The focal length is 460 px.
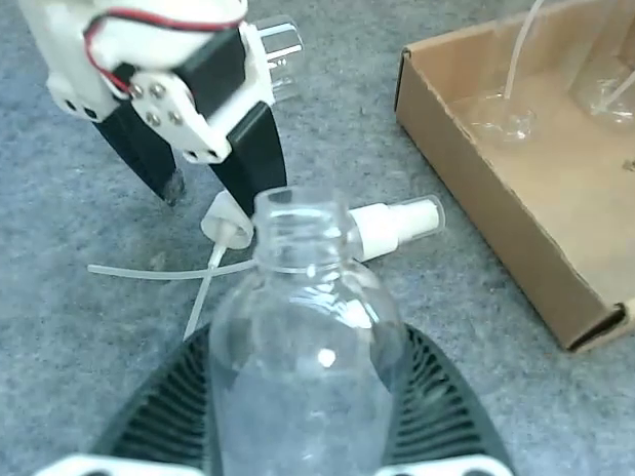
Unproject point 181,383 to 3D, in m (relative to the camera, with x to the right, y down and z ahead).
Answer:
(-0.027, 0.029, 0.093)

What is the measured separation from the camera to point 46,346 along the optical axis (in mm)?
191

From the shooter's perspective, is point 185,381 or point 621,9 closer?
point 185,381

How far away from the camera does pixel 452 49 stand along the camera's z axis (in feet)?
0.762

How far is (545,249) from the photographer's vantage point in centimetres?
16.9

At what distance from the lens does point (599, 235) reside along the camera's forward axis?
212mm

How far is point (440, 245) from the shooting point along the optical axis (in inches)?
8.35

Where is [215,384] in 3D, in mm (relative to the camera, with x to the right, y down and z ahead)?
(-22, 31, 99)

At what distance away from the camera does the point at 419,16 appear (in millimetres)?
311

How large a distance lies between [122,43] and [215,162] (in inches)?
1.64

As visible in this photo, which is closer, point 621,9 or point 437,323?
point 437,323

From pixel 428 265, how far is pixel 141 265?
0.424 feet

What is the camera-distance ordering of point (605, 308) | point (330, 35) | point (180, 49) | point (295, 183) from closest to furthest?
point (180, 49), point (605, 308), point (295, 183), point (330, 35)

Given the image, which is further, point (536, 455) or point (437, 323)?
point (437, 323)

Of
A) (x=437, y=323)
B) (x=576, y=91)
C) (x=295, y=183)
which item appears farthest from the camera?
(x=576, y=91)

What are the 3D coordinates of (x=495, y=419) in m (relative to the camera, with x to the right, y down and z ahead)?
(0.066, 0.067, 0.170)

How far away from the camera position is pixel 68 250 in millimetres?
216

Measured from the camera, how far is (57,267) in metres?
0.211

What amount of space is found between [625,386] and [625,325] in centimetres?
3.5

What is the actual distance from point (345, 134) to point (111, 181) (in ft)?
0.406

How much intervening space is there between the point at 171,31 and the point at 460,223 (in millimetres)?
149

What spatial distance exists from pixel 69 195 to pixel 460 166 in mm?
189

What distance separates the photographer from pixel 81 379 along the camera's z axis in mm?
184
